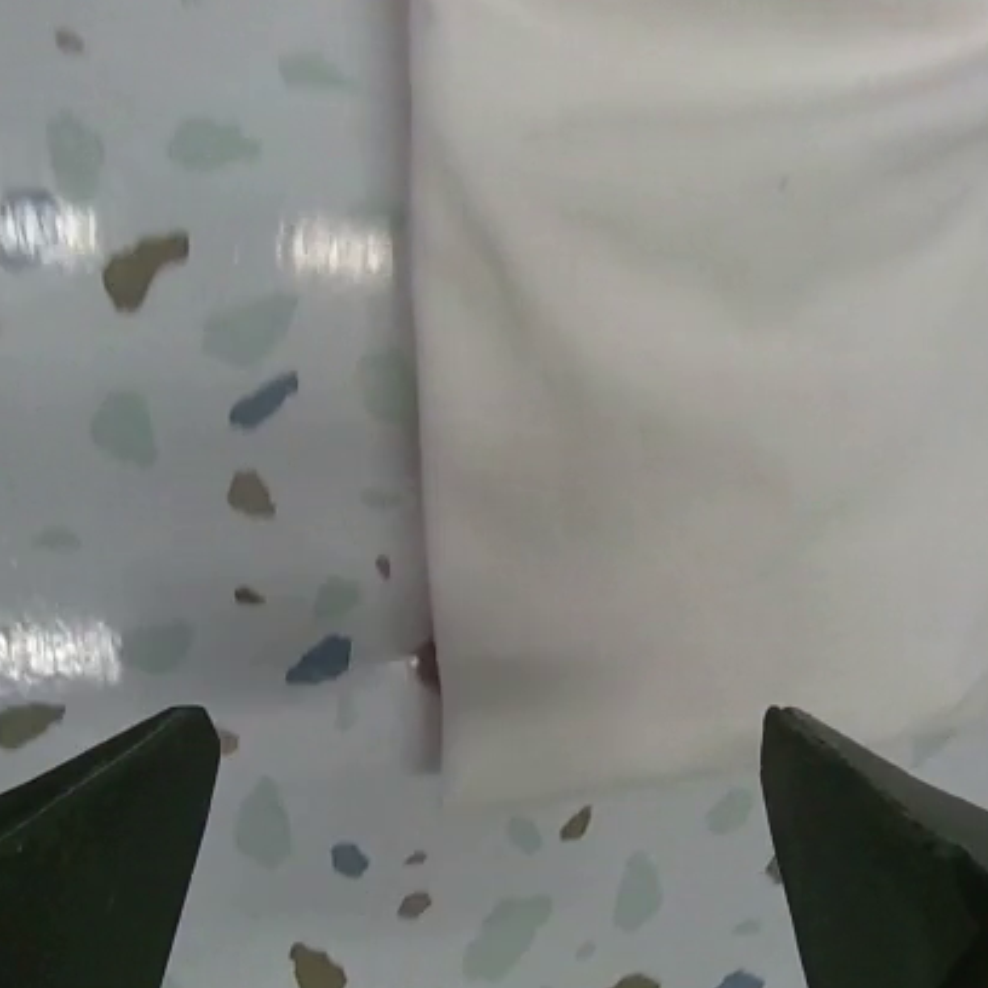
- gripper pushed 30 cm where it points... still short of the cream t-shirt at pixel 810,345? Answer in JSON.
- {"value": false}
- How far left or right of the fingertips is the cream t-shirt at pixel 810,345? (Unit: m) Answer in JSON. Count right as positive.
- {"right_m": 0.074}
